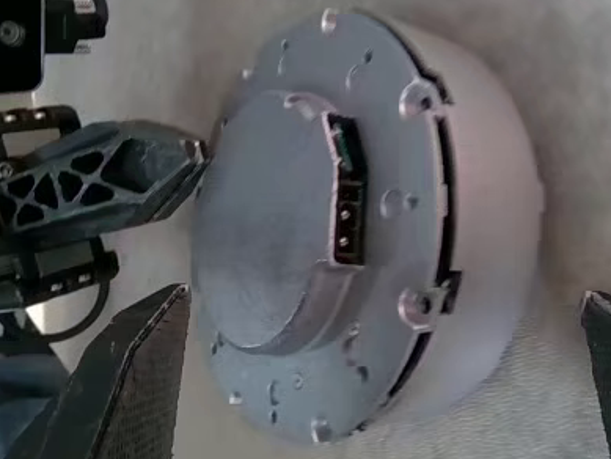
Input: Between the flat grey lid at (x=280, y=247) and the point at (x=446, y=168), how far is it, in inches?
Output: ~1.5 in
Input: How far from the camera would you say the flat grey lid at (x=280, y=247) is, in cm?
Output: 12.6 cm.
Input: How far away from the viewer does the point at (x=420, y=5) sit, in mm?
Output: Looks like 147 mm.
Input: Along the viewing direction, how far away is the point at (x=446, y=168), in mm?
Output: It's roughly 104 mm from the lens.
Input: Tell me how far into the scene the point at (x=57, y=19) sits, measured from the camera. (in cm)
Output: Estimated at 21.7 cm.
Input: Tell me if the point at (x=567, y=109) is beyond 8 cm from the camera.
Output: Yes.
